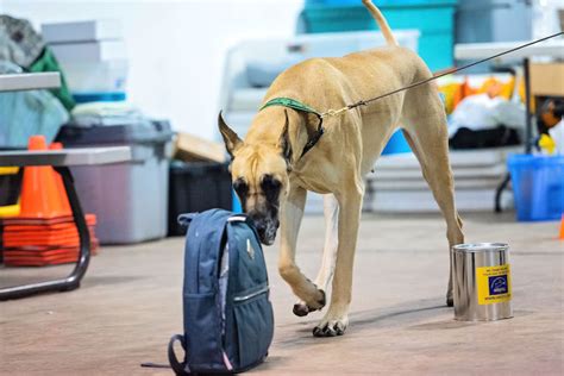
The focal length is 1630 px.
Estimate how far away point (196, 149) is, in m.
11.55
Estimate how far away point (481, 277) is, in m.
6.10
